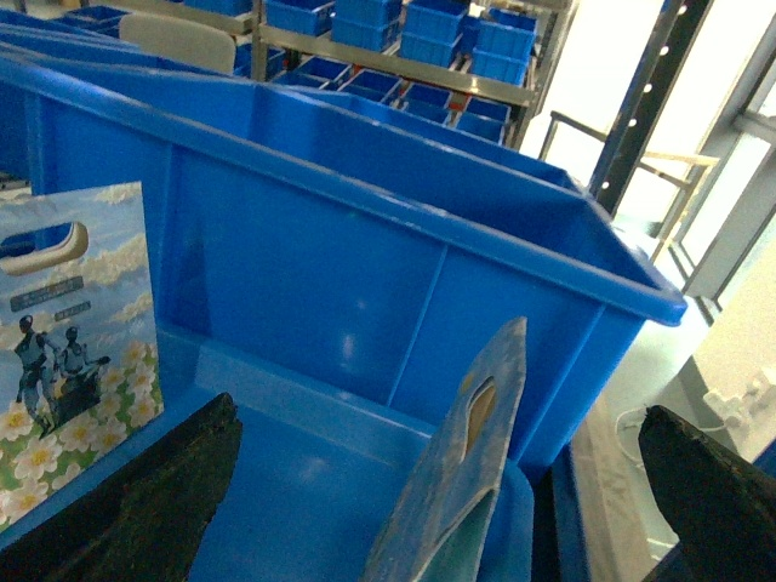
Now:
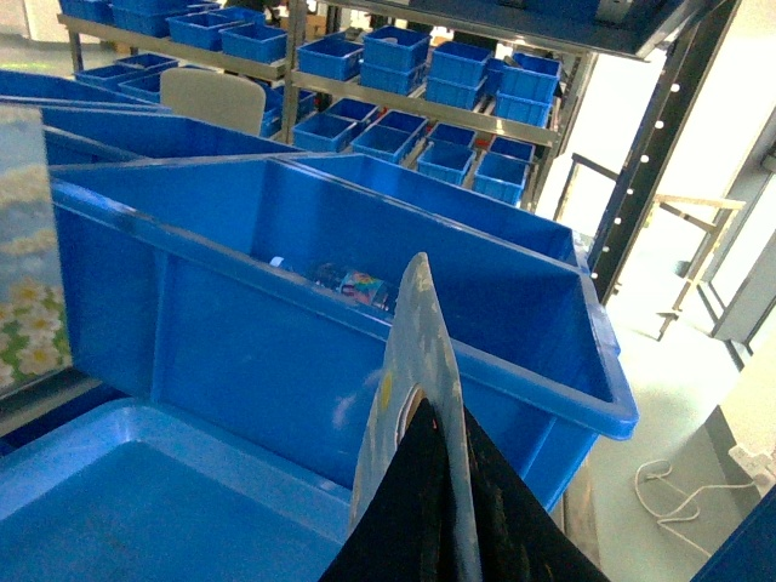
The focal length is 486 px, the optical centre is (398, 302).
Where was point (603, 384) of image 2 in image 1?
[644, 277]
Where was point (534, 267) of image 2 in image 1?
[538, 196]
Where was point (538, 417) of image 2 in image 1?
[584, 309]
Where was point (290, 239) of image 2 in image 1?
hidden
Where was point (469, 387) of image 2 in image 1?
[511, 277]
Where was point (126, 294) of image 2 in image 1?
hidden
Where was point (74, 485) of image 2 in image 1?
hidden
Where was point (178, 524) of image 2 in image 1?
hidden
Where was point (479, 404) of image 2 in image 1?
[521, 296]
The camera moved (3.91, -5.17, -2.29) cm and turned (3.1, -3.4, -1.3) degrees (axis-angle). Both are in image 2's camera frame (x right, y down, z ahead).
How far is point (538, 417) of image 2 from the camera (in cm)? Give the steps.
Same point in image 1: (584, 309)
Lens distortion: small
With the camera's turn undone = (584, 309) rotated by (-3.1, 3.4, 1.3) degrees = (618, 341)
Shift in x = 618 - 538 = 80 px
Pixels from centre = 618 - 398 = 220 px
Depth = (focal length × move right - pixels from centre × move ahead) / shift = (486 × 3.91 - 220 × (-2.29)) / 80 = (1900.26 - (-503.8)) / 80 = 2404.06 / 80 = 30.1 cm
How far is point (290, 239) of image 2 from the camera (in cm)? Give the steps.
Same point in image 1: hidden, so can't triangulate
Depth ≈ 70.8 cm
